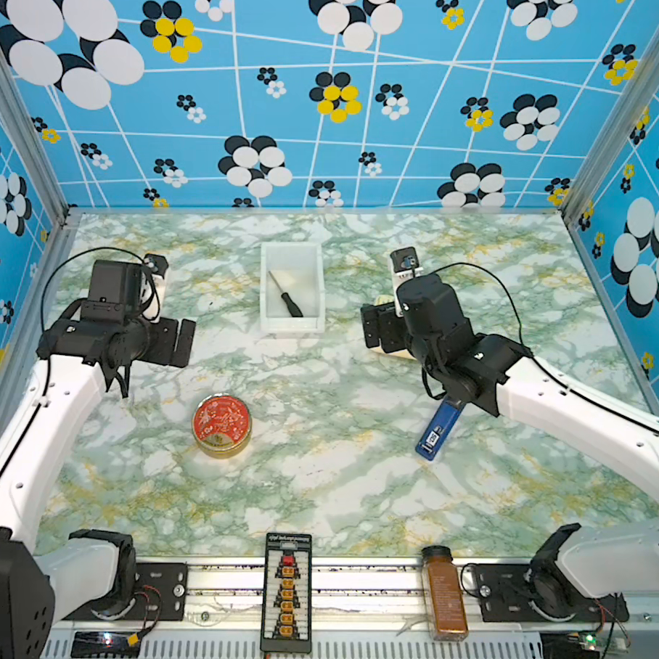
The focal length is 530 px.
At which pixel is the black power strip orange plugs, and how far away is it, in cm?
(287, 628), 70.6 cm
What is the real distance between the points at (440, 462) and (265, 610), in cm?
34.8
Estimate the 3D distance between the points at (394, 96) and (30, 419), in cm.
86.0
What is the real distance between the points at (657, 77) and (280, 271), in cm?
78.3
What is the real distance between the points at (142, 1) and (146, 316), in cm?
55.2
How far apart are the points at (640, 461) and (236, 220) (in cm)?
89.5
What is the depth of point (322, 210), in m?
1.25
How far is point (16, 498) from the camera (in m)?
0.43
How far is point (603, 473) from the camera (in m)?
0.85
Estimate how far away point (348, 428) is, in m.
0.91
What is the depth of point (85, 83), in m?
1.01
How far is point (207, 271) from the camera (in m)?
1.12
